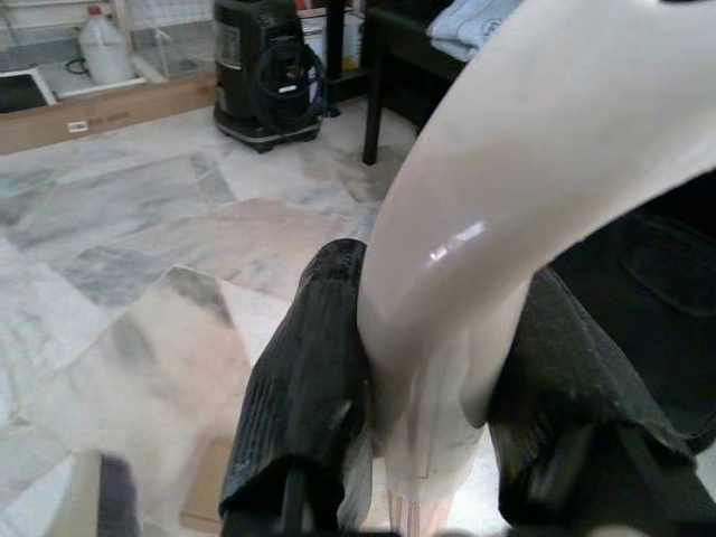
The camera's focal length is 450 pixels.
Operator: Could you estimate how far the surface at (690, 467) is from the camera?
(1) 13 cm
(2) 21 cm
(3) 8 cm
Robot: 3
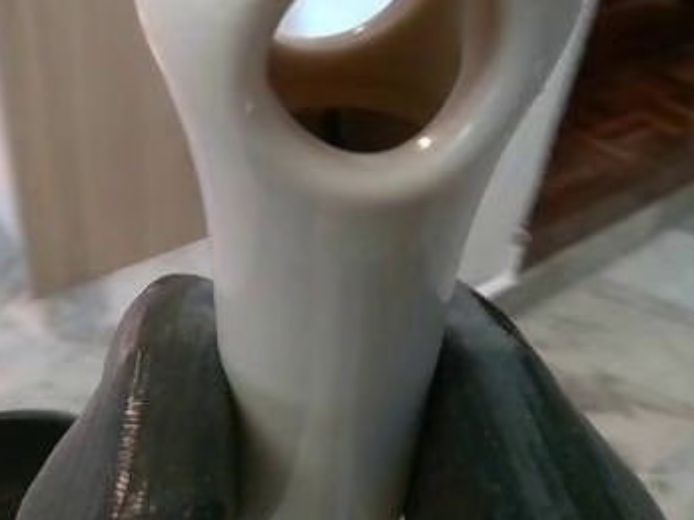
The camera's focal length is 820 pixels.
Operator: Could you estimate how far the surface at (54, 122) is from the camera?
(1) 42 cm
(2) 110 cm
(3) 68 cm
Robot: 2
